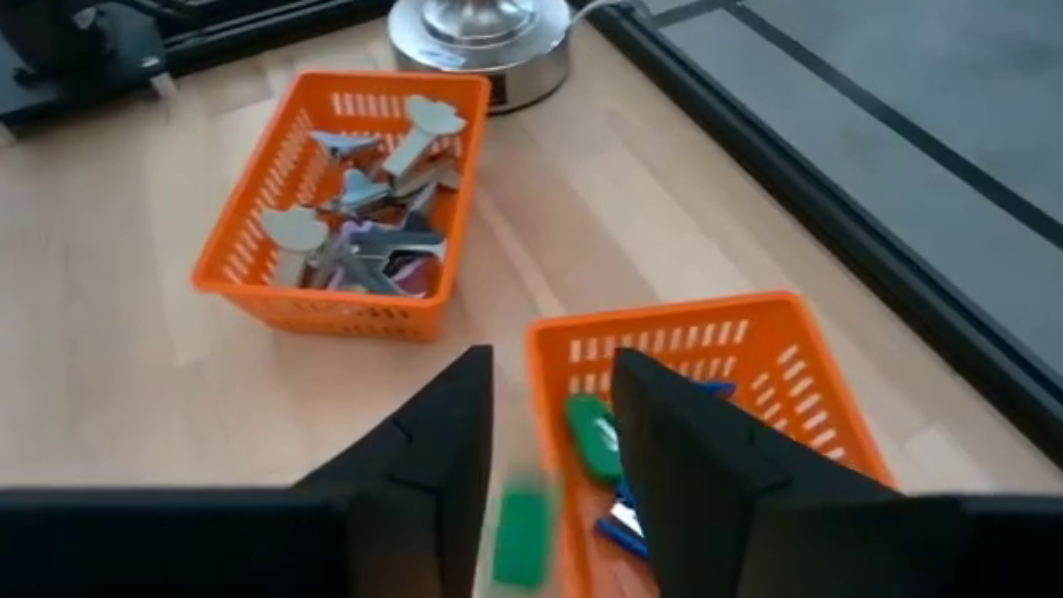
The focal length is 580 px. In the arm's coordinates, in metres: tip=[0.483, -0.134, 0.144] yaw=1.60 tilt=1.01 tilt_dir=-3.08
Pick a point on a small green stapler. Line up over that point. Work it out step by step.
Small green stapler: at (520, 536)
Spot straight below the gripper: (551, 550)
Error right in the picture ≈ -0.012 m
Error up in the picture ≈ 0.005 m
Picture right, in the arm's axes = (cos(yaw), sin(yaw)) = (cos(1.60), sin(1.60)) = (-0.029, 1.000)
Picture up, in the arm's axes = (-sin(yaw), cos(yaw)) = (-1.000, -0.029)
Move = error right × picture right + error up × picture up = -0.012 × (-0.029, 1.000) + 0.005 × (-1.000, -0.029) = (-0.005, -0.012) m
Target = tip + move = (0.483, -0.134) + (-0.005, -0.012) = (0.478, -0.146) m
Distance to move = √((-0.005)² + (-0.012)²) = 0.013 m
Lined up to begin with (within 0.02 m)? 0.013 < 0.02, so yes
